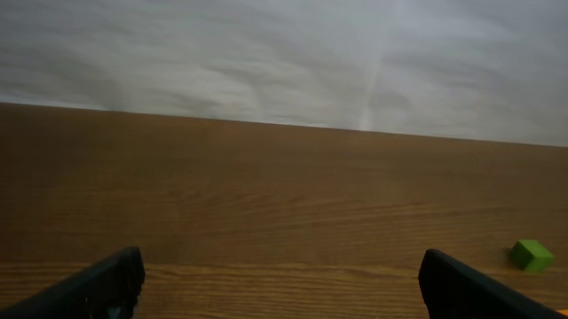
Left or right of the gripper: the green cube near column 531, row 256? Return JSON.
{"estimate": "right"}
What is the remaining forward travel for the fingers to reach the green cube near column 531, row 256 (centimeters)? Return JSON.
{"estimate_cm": 18.9}
